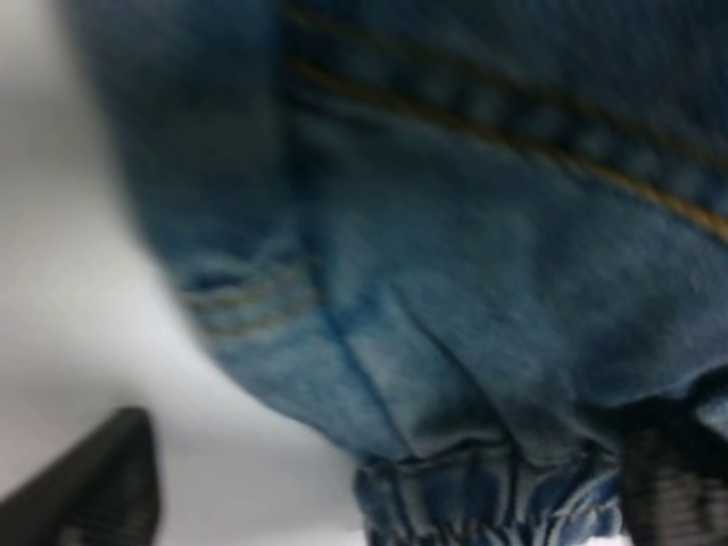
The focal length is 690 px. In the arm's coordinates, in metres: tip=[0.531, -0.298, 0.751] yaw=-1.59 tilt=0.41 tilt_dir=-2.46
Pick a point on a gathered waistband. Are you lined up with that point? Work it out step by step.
Gathered waistband: at (478, 501)
Where the gripper would land: (381, 446)
Gap right in the picture ~ 0.018 m
Gap up in the picture ~ -0.016 m
Picture right, in the arm's axes = (cos(yaw), sin(yaw)) = (cos(-1.59), sin(-1.59)) = (-0.019, -1.000)
Picture up, in the arm's axes = (-sin(yaw), cos(yaw)) = (1.000, -0.019)
Move = gap right * picture right + gap up * picture up = 0.018 * (-0.019, -1.000) + (-0.016) * (1.000, -0.019) = (-0.016, -0.018) m
Target = tip + move = (0.531, -0.298) + (-0.016, -0.018) = (0.515, -0.316) m
Distance to move = sqrt((-0.016)**2 + (-0.018)**2) = 0.024 m
Lined up (within 0.02 m)? 0.024 >= 0.02, so no
